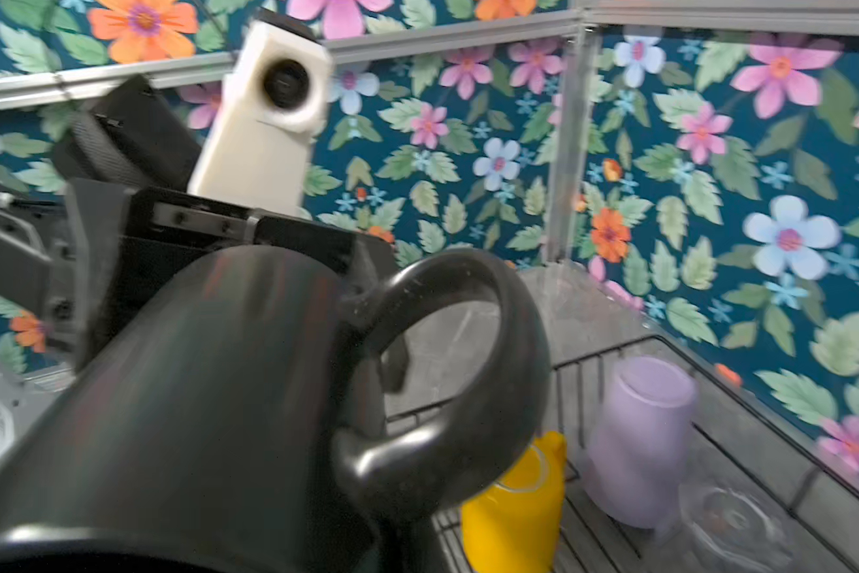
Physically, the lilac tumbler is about 14.6 centimeters in length.
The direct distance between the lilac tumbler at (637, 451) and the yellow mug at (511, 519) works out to 12.8 centimeters.
